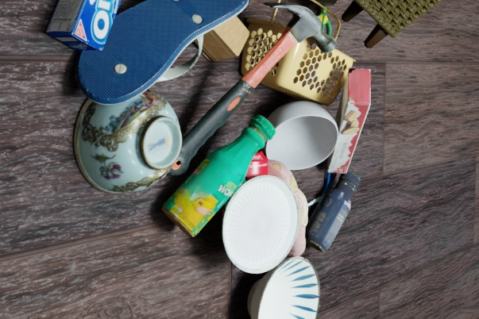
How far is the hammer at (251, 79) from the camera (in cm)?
111.7
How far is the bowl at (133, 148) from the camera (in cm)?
100.7
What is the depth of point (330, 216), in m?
1.369
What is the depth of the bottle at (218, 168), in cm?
111.8
